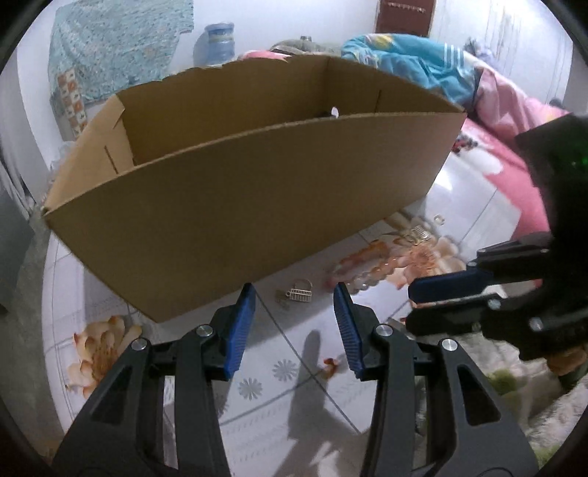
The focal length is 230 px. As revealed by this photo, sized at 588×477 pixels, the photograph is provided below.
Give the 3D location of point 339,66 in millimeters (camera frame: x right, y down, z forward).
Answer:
(61, -236, 251)

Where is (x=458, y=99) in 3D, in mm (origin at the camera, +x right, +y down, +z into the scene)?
(487, -401, 450)

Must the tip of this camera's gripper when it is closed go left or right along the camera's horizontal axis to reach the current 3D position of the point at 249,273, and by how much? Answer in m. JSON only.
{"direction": "left", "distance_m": 0.030}

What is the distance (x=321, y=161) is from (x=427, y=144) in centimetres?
10.3

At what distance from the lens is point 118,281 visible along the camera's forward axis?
83 mm

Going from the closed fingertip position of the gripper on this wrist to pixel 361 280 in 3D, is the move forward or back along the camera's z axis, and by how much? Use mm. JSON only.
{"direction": "forward", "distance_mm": 30}

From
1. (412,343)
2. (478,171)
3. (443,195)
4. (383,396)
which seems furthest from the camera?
(478,171)

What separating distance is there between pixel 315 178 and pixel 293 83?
246 mm

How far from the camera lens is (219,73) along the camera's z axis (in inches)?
8.15

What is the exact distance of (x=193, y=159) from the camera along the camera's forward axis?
0.212 feet

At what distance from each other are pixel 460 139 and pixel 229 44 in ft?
6.460

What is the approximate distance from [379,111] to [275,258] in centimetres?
22.5

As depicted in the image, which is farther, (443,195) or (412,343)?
(443,195)

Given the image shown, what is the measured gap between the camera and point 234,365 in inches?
2.82

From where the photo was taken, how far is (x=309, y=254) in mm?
171

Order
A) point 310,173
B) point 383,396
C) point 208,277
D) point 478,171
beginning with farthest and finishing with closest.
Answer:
1. point 478,171
2. point 208,277
3. point 310,173
4. point 383,396

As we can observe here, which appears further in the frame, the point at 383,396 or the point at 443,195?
the point at 443,195

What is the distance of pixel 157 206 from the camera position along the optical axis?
0.069 meters

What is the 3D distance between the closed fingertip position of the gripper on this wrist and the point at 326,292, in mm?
34

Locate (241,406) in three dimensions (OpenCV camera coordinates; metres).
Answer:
(-0.033, 0.103, 0.103)

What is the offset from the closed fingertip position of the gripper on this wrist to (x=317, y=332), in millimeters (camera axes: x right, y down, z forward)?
(15, 30, 7)

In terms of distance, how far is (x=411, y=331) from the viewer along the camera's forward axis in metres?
0.102

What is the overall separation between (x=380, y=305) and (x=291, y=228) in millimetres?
88

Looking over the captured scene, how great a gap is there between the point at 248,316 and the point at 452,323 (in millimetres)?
103

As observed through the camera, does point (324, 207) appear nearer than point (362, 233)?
Yes

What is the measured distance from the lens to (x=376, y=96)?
229mm

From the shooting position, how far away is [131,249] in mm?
75
